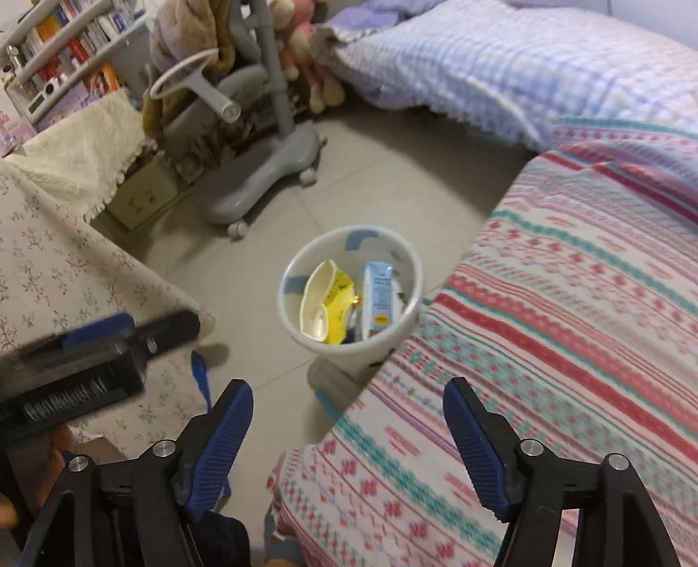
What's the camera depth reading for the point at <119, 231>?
1420 mm.
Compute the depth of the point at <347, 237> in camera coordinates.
457 mm.
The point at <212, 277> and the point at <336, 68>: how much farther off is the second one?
172 mm.
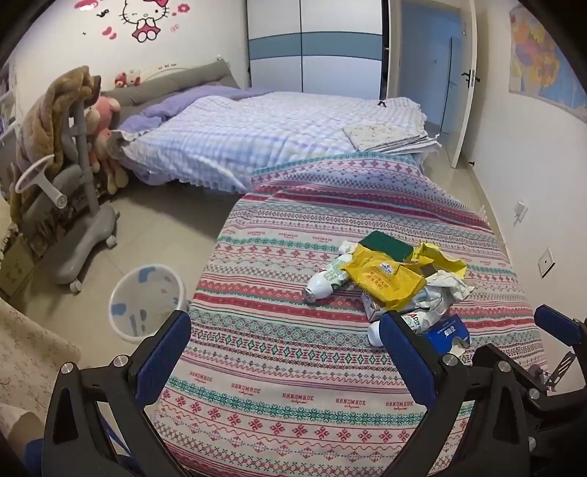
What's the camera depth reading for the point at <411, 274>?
303 mm.
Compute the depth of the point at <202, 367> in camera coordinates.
283 mm.
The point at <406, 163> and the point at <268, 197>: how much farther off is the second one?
136 mm.
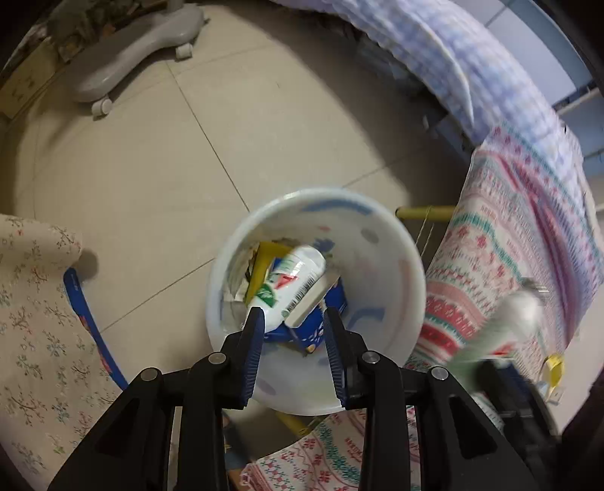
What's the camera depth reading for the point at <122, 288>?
408 mm.
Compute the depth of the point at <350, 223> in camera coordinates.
219 mm.
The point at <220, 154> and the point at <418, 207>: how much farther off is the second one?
100 mm.
